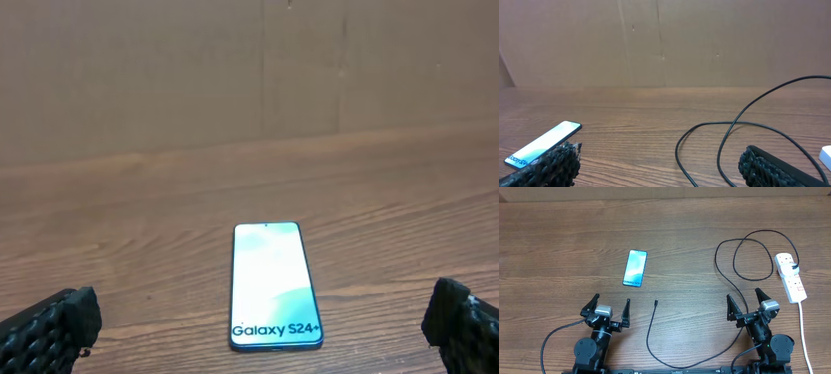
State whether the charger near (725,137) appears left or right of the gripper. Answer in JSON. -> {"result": "right"}
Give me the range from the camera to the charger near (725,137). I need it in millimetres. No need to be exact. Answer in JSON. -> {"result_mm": 360}
